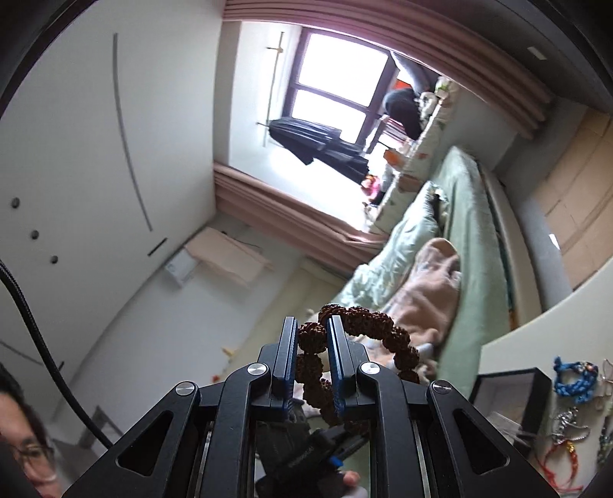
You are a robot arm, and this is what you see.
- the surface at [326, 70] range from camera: 79.6 inches
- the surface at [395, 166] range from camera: 67.4 inches
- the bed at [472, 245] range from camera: 21.8 inches
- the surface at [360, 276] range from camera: 57.4 inches
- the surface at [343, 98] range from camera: 86.4 inches
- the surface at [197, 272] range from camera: 97.8 inches
